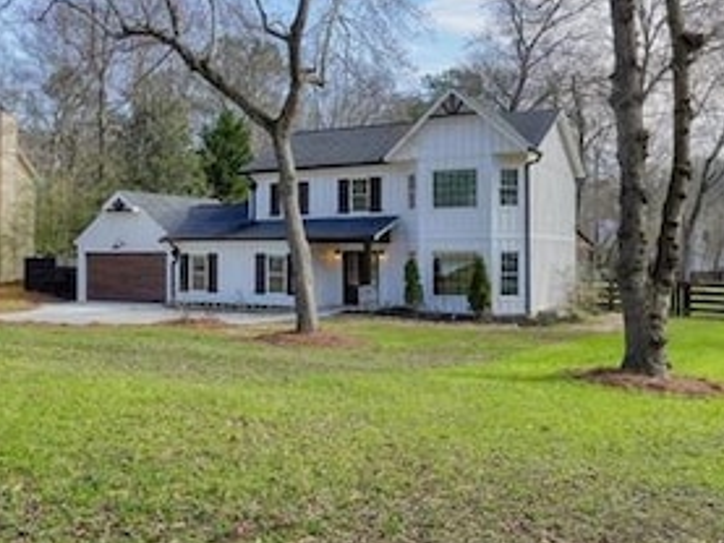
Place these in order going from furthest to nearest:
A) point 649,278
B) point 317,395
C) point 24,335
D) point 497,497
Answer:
point 24,335 → point 649,278 → point 317,395 → point 497,497

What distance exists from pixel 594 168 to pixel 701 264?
2163cm

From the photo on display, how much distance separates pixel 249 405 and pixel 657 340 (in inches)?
253

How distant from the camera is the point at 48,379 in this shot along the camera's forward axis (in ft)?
31.3

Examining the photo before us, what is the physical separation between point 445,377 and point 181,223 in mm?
19144

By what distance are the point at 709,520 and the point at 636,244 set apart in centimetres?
714

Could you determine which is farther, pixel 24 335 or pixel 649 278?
pixel 24 335

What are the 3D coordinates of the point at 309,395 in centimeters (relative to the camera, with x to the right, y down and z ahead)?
(-64, 146, 980)

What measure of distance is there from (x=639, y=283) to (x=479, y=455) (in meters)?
6.29

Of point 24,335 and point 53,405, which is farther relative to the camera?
point 24,335

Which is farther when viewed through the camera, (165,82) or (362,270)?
(165,82)

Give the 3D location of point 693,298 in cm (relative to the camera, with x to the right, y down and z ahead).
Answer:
(1053, 83, 2714)

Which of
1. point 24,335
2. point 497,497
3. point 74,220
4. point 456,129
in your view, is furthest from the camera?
point 74,220

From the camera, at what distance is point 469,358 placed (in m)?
15.1

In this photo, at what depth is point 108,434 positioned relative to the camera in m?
6.71

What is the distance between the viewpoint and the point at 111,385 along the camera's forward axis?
30.5 ft

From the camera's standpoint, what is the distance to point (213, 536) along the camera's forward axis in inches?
184

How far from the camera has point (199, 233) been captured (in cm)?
2781

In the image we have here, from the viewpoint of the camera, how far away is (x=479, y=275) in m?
23.7

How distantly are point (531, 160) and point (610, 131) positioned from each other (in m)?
17.3

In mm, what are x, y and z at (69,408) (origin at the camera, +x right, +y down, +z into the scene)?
(-2791, 1295, 7703)

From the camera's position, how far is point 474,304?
78.0 ft

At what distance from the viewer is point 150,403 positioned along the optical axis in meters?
8.24
